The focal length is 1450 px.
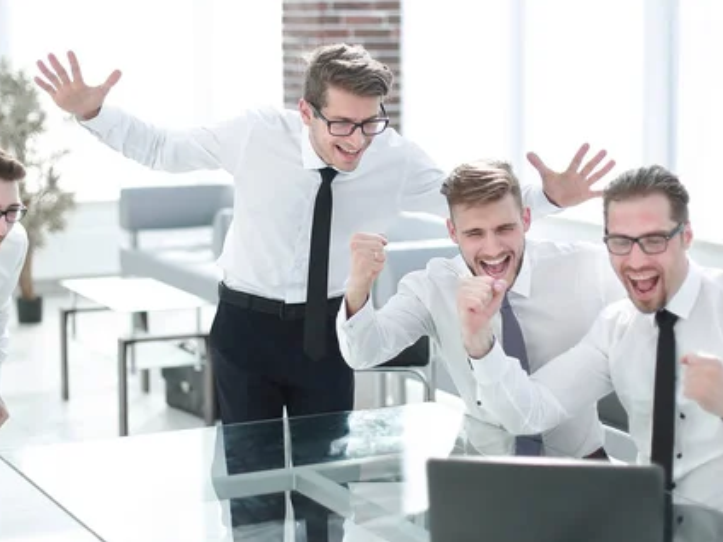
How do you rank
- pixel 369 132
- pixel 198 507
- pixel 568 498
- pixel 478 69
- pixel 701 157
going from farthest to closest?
pixel 478 69
pixel 701 157
pixel 369 132
pixel 198 507
pixel 568 498

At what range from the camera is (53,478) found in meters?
2.89

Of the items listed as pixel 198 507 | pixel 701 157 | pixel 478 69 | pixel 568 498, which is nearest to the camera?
pixel 568 498

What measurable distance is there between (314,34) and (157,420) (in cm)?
403

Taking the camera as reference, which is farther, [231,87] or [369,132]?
[231,87]

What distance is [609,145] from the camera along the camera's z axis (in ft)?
26.8

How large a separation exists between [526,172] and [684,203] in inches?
246

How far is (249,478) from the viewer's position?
9.28ft

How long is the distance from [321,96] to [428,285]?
1.64ft

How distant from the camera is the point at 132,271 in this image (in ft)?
27.0

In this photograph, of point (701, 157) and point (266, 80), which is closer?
point (701, 157)

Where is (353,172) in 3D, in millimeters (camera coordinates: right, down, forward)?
(-19, -242, 3570)

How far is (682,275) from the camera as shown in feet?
9.14

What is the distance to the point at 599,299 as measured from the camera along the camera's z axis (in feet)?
10.4

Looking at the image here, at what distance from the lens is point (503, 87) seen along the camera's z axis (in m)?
9.07

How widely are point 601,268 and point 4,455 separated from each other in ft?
4.43

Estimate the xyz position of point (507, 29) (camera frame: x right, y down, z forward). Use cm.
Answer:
(91, -150, 901)

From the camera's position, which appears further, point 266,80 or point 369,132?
point 266,80

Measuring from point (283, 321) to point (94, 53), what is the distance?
6196 mm

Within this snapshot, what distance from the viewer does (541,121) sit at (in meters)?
8.82

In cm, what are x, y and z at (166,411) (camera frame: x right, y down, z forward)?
(-86, 62, 635)

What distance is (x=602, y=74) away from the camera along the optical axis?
26.9 feet

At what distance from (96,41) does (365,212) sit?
615 centimetres
